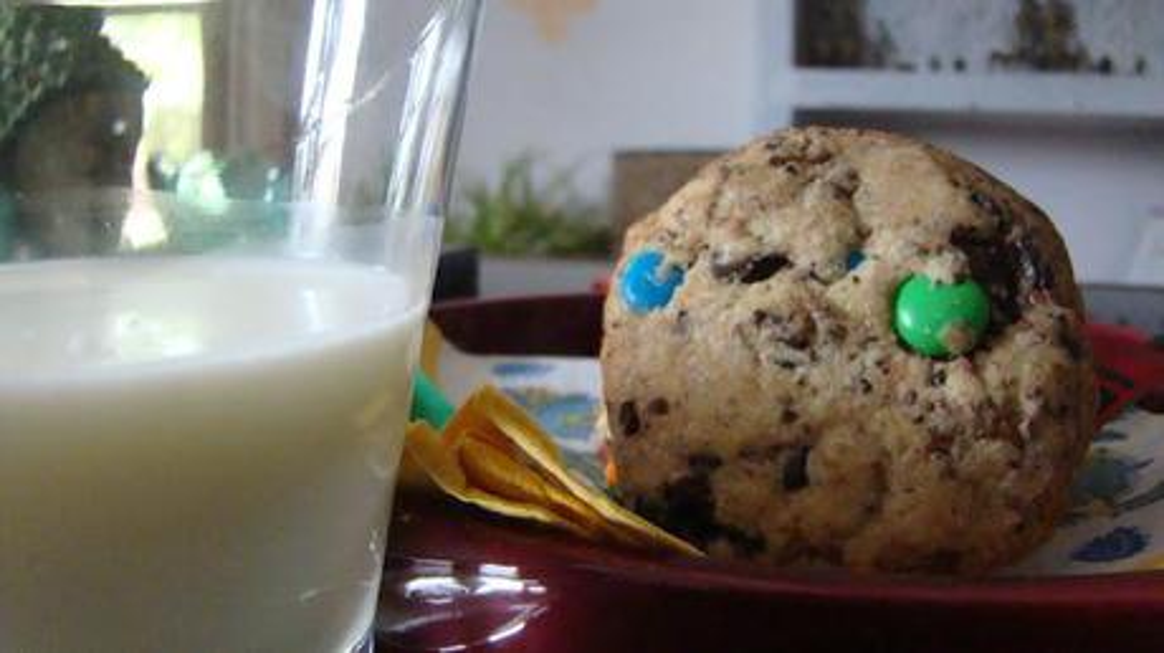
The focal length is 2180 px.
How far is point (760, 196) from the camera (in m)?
0.312
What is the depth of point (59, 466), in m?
0.248
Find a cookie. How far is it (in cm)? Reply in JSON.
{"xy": [846, 358], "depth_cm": 29.6}
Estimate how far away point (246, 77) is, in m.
0.262
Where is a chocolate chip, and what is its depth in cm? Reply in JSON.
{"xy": [1005, 272], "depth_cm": 30.3}
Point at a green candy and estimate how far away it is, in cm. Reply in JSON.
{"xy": [940, 315], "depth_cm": 29.4}
